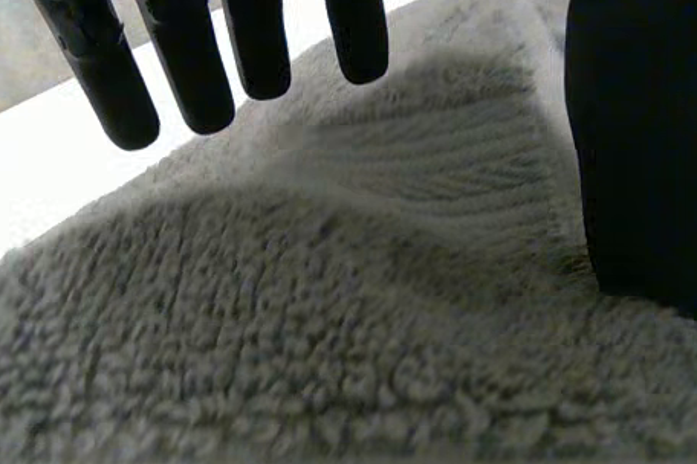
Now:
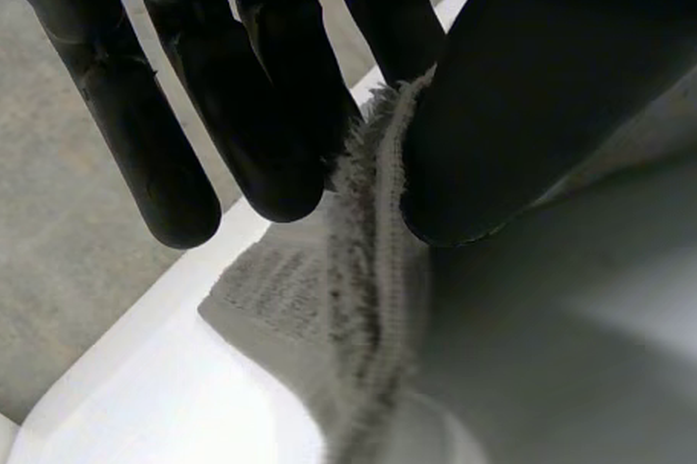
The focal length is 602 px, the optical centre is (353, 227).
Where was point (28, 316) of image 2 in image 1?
out of view
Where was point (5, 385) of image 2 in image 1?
out of view
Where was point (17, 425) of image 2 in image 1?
out of view
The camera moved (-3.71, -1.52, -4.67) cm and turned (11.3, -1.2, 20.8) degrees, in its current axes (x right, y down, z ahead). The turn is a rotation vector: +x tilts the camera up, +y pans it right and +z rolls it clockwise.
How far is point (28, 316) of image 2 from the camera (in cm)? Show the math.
In image 1: out of view, so can't triangulate
Estimated depth: about 63.7 cm
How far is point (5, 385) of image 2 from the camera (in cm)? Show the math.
In image 1: out of view, so can't triangulate
Estimated depth: about 64.4 cm
